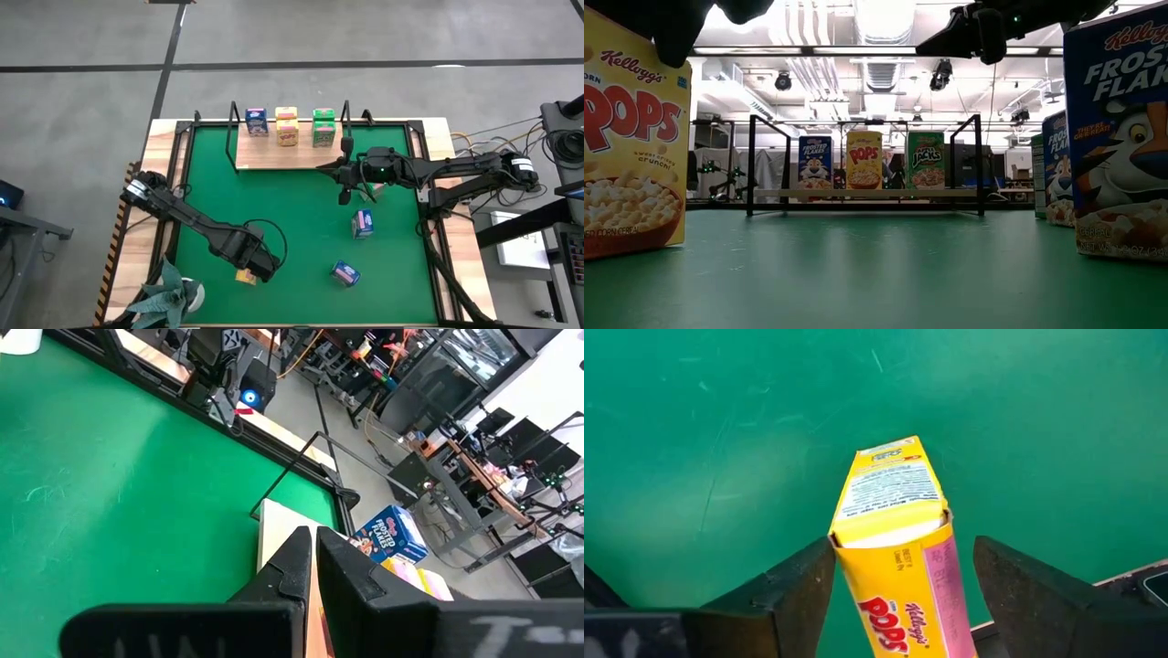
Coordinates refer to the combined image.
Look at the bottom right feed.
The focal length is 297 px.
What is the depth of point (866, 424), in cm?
19.6
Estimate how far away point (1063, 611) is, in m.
0.062
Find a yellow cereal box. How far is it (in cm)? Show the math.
Location: (895, 557)
Opposite edges: (842, 566), (956, 545)
Apparent size = sqrt((956 - 842)^2 + (566 - 545)^2) = 116 px
Real size: about 3.9 cm
Distance = focal length * real size / apparent size = 297 * 3.9 / 116 = 10.0 cm
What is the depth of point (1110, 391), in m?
0.199
